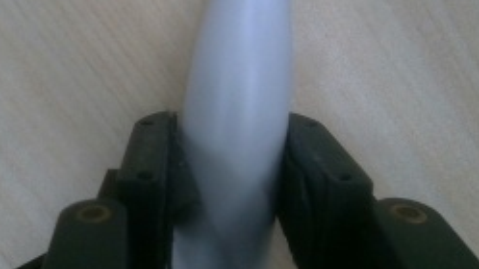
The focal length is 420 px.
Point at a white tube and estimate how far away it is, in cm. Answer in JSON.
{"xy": [239, 87], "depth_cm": 8.1}
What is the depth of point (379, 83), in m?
0.110
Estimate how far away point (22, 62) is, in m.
0.108
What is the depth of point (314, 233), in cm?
7.6
